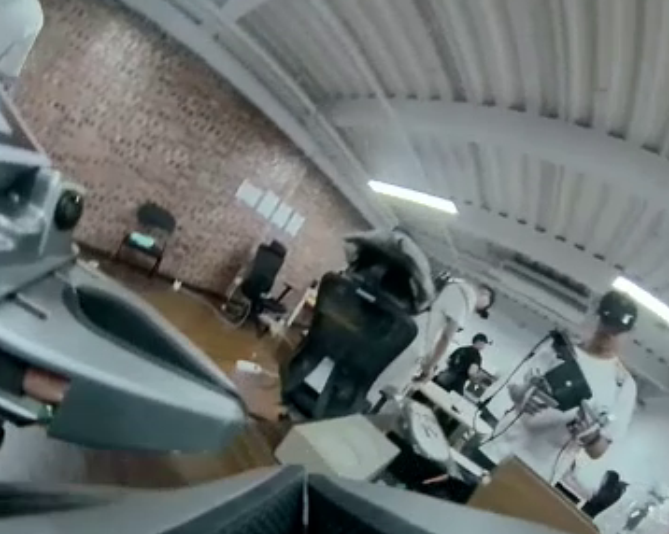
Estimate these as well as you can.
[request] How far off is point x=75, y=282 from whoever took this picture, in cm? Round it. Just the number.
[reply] 9
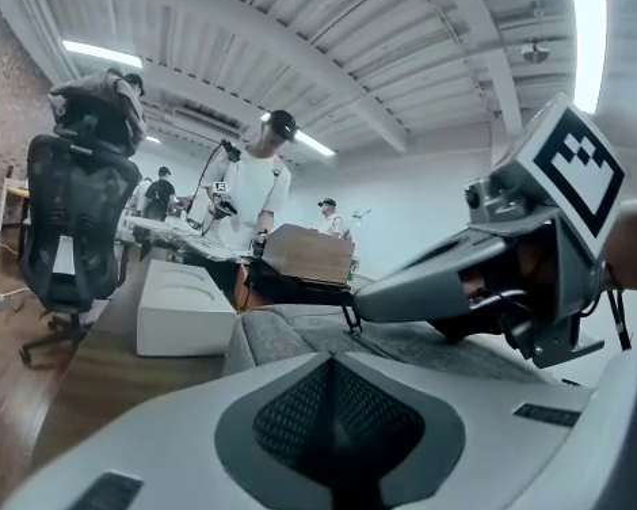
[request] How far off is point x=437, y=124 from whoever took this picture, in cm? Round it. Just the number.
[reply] 237
